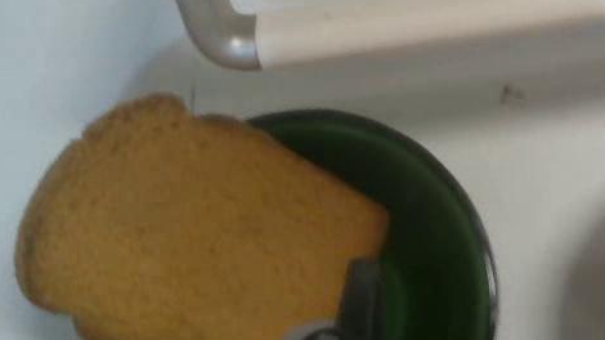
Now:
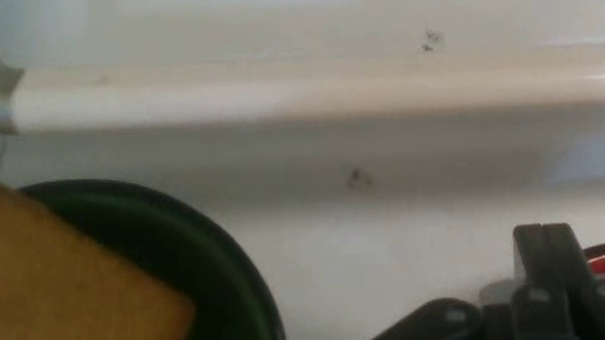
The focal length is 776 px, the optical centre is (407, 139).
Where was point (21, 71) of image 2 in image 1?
[253, 16]
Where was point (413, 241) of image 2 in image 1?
[567, 145]
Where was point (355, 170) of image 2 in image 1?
[506, 86]
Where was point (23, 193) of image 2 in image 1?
[250, 124]
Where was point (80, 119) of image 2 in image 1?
[311, 51]
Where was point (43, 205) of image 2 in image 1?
[266, 133]
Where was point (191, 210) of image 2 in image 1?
[385, 128]
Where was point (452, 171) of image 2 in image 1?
[595, 79]
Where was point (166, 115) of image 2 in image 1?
[383, 41]
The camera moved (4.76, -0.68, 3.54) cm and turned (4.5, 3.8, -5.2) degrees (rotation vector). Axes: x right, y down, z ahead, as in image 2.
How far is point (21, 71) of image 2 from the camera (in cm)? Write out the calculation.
In image 1: (253, 16)
Lens distortion: small
Without the rotation = (253, 16) rotated by (-4.5, -3.8, 5.2) degrees = (210, 61)
Shift in x = 210 - 21 = 189 px
Pixels from centre = 210 - 407 = -197 px
Depth = (focal length * move right - pixels from centre * move ahead) / shift = (776 * 4.76 - (-197) * 3.54) / 189 = (3693.76 - (-697.38)) / 189 = 4391.14 / 189 = 23.2 cm
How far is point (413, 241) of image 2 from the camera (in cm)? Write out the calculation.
In image 1: (567, 145)
Lens distortion: small
Without the rotation = (567, 145) rotated by (-4.5, -3.8, 5.2) degrees = (511, 218)
Shift in x = 511 - 413 = 98 px
Pixels from centre = 511 - 407 = 104 px
Depth = (focal length * move right - pixels from centre * move ahead) / shift = (776 * 4.76 - 104 * 3.54) / 98 = (3693.76 - 368.16) / 98 = 3325.6 / 98 = 33.9 cm
